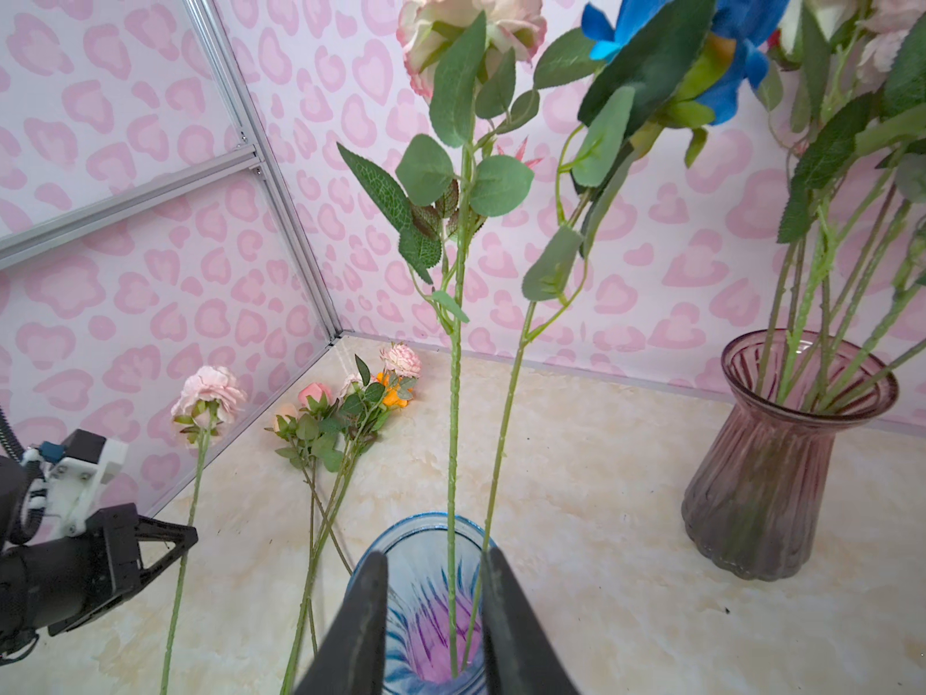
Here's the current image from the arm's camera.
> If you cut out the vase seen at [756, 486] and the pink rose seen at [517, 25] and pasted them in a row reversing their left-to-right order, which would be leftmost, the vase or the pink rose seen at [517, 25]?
the vase
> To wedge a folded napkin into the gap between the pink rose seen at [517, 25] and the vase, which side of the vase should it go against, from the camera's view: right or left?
left
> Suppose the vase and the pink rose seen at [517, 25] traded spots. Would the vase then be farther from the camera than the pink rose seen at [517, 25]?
no
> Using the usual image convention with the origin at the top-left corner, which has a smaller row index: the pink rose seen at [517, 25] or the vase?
the pink rose
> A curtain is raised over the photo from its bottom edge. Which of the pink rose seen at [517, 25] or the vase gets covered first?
the vase
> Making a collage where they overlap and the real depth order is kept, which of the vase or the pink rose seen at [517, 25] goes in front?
the pink rose
